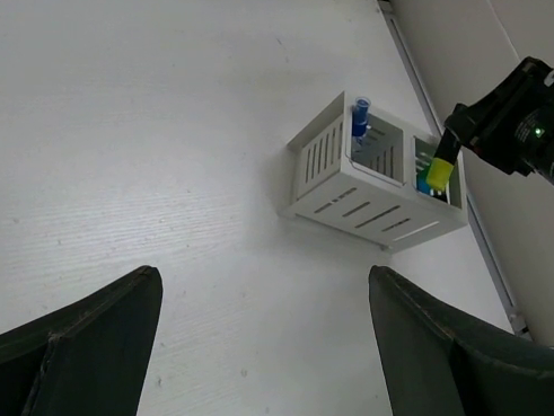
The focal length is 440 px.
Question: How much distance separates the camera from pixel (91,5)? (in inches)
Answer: Estimated at 20.5 inches.

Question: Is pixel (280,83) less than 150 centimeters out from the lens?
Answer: Yes.

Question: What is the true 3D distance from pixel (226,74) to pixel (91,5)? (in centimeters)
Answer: They're about 17.3 centimeters apart.

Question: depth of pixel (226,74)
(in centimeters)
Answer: 58.1 centimeters.

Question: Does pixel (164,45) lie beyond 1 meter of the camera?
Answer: No.

